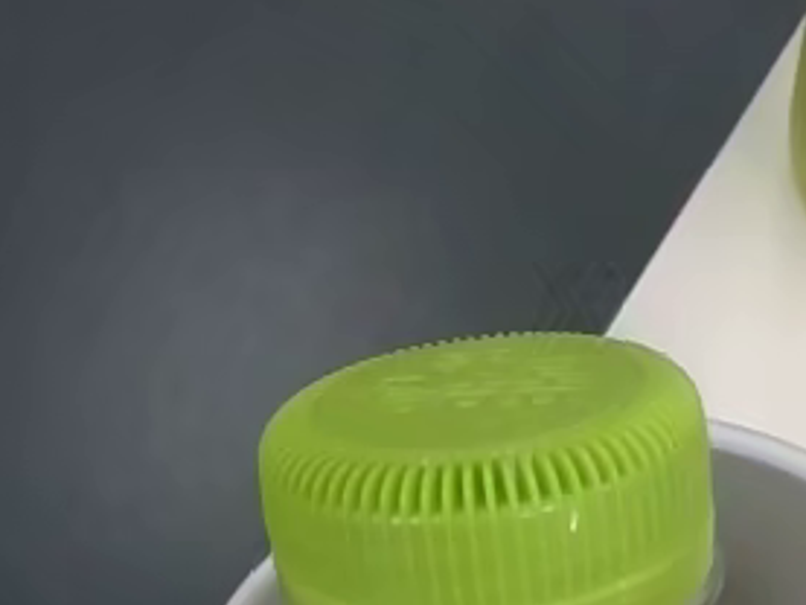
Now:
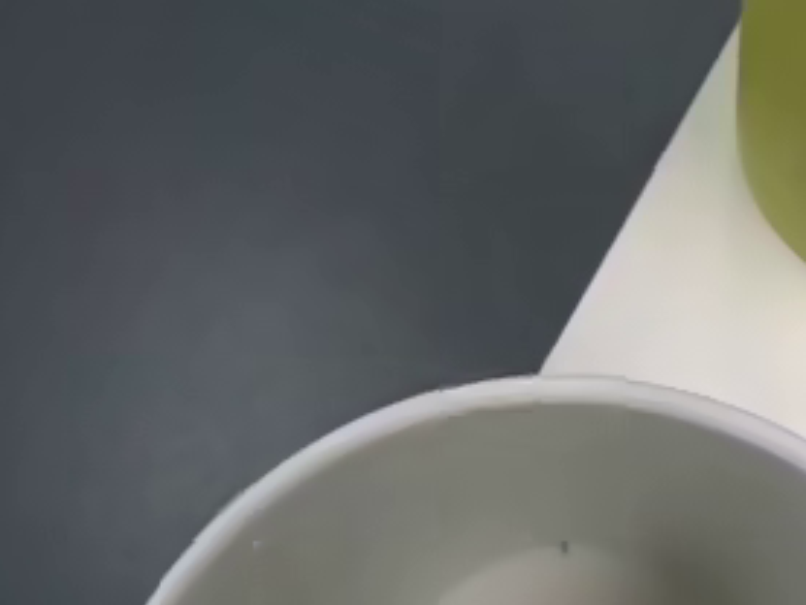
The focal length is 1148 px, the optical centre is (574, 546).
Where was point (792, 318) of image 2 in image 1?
out of view
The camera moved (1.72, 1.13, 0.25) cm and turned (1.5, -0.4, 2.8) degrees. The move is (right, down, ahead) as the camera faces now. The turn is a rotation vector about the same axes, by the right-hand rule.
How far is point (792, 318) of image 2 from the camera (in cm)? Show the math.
Match in image 1: out of view, so can't triangulate
Depth by eye: about 47.5 cm
